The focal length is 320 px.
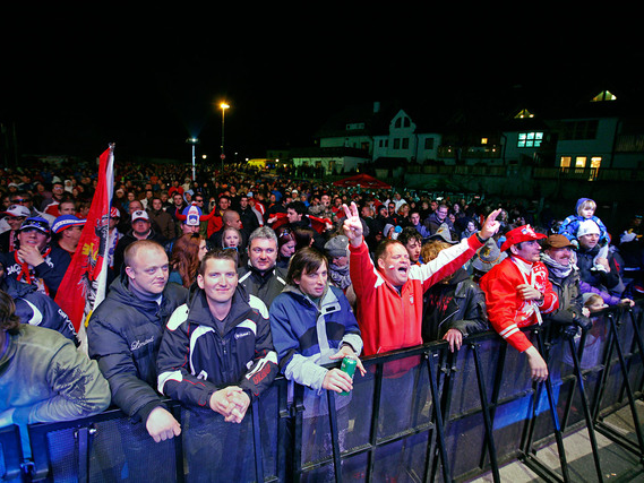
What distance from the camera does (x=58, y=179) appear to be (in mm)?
13072

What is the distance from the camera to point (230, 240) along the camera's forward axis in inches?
185

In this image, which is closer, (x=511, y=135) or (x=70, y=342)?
(x=70, y=342)

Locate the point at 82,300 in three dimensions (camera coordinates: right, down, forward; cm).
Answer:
(-254, 62, 357)

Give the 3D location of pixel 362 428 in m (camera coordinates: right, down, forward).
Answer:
(0.35, 1.58, 2.74)

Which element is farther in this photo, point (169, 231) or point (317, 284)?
point (169, 231)

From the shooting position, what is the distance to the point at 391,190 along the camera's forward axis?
28.6 metres

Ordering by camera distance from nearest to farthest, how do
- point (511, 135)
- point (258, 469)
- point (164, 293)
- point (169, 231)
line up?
point (258, 469) → point (164, 293) → point (169, 231) → point (511, 135)

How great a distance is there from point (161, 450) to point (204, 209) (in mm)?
10478

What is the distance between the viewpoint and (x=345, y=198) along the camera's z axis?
593 inches

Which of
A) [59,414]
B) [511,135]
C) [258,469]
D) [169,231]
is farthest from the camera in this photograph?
[511,135]

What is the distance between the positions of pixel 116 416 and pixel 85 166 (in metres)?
33.6

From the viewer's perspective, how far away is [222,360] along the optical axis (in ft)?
7.70

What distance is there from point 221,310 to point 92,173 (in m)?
27.4

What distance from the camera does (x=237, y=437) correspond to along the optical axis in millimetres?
2351

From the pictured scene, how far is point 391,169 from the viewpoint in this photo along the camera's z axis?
36.1 meters

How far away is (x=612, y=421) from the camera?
420 cm

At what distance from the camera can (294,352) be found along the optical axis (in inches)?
96.8

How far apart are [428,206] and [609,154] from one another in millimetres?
25128

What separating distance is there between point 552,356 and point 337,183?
14788 millimetres

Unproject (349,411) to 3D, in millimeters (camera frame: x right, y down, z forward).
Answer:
(229, 1397, 2667)

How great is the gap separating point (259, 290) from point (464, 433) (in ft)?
8.61

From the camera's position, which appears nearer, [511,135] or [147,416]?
[147,416]
